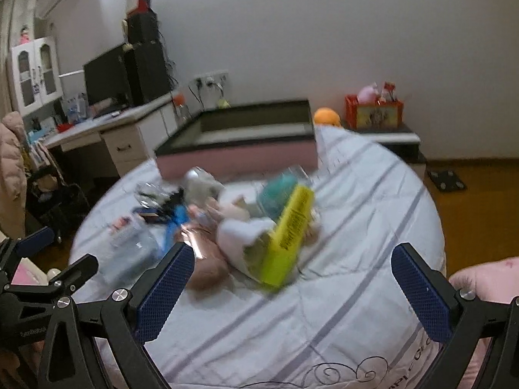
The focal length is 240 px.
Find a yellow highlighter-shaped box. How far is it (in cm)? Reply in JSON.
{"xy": [286, 241], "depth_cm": 20.6}
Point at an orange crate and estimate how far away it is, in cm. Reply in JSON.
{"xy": [384, 115], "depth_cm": 123.7}
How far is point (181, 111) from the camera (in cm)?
135.3
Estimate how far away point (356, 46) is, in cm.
123.0
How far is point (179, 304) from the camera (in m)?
0.174
